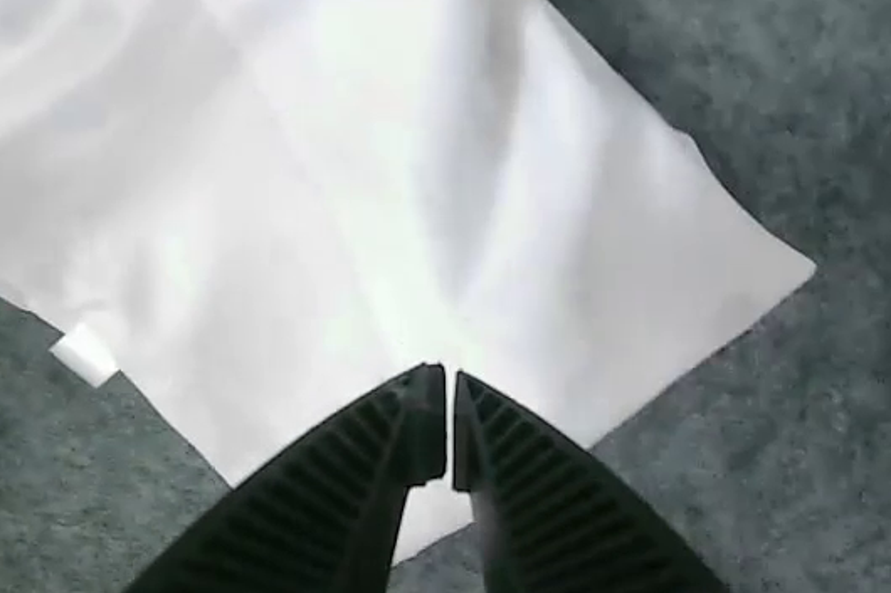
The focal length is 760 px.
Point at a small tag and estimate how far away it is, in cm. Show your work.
Pixel: (86, 355)
Edges: (65, 335), (108, 377)
Apparent span = sqrt((108 - 65)^2 + (377 - 335)^2) = 60 px
Physical span: about 1.6 cm
Distance = focal length * physical span / apparent span = 760 * 1.6 / 60 = 20.3 cm
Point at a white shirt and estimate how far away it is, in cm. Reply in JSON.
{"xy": [335, 146], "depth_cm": 18.5}
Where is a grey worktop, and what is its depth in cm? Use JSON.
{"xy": [863, 62], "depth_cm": 17.8}
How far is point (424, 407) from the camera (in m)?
0.119
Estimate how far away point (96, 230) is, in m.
0.193
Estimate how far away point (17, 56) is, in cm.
17.5
